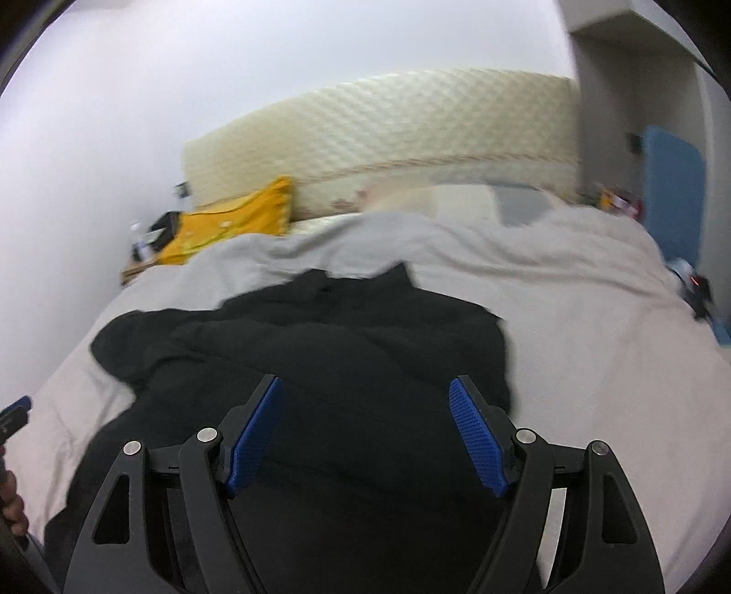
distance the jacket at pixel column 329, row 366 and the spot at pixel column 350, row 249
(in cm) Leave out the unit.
39.5
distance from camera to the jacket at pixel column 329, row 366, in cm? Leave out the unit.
22.8
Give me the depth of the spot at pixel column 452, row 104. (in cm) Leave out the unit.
72.8
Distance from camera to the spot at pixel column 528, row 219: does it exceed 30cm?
Yes.
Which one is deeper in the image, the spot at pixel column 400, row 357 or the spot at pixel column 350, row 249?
spot at pixel column 350, row 249
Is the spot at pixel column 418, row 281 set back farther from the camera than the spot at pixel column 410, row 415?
Yes.
